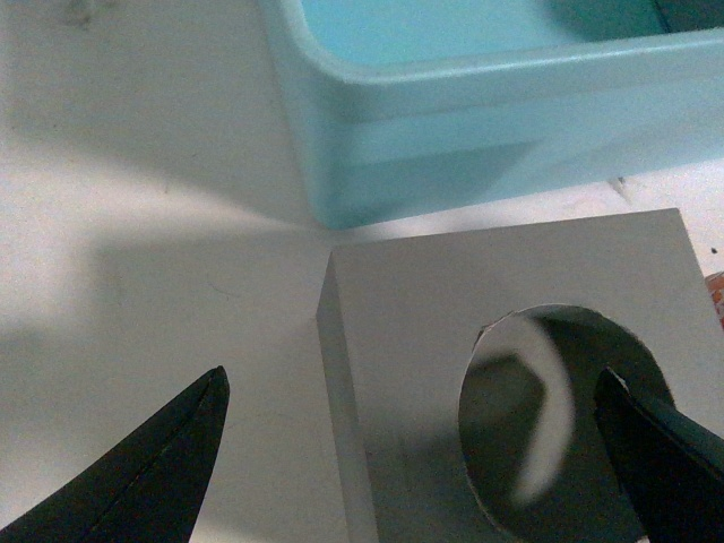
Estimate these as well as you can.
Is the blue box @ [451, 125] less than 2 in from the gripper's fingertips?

no

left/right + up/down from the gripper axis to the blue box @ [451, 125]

right 0.5 in, up 1.8 in

